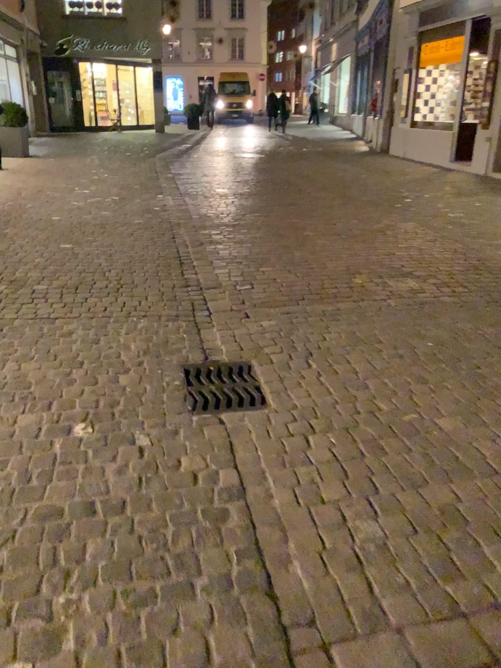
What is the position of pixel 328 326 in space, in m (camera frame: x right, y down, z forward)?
(0.49, 0.00, 3.40)

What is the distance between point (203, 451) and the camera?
85.7 inches

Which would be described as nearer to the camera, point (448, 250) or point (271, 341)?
point (271, 341)

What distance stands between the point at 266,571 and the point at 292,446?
25.7 inches

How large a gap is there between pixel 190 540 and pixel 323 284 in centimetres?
270

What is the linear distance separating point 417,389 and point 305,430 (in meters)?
0.67

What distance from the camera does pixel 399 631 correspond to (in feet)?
4.76

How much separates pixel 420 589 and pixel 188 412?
1227mm

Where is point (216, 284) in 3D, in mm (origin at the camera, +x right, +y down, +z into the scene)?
(-245, -314, 4121)

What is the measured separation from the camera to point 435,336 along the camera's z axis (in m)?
3.24

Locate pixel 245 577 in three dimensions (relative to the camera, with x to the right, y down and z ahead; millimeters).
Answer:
(-12, 725, 1605)

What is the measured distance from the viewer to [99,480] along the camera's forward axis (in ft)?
6.47

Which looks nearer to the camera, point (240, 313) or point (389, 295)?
point (240, 313)

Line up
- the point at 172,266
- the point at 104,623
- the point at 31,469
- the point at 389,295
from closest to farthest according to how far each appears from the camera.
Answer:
the point at 104,623 → the point at 31,469 → the point at 389,295 → the point at 172,266

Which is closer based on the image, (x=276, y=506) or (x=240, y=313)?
(x=276, y=506)

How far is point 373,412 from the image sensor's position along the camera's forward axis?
2457 mm

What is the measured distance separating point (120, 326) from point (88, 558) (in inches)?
73.0

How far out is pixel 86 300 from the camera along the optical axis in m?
3.72

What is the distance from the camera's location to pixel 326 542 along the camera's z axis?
1.73 metres

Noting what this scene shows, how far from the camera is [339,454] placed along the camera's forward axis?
7.12 ft

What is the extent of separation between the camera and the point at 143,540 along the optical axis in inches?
67.6

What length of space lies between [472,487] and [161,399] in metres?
1.35

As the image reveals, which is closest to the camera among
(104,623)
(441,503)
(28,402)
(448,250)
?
(104,623)
